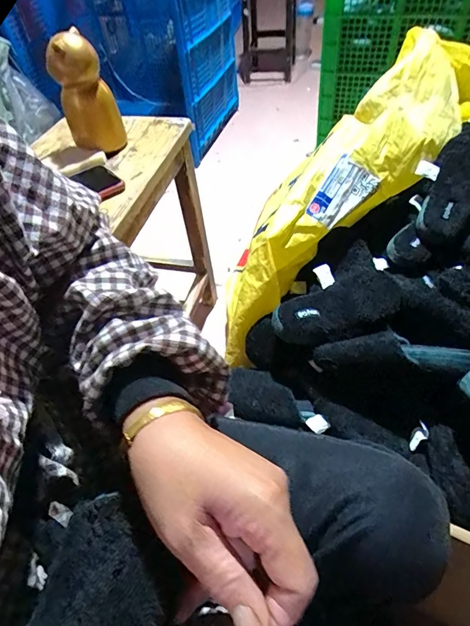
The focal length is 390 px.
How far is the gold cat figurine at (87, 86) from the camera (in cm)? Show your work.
Opposite edges: (60, 31), (109, 158)
Physical size ≈ 20.0 cm
Size in pixels = sqrt((109 - 60)^2 + (158 - 31)^2) = 136 px
Distance from the camera = focal length * physical size / size in pixels = 390 * 20.0 / 136 = 57.4 cm
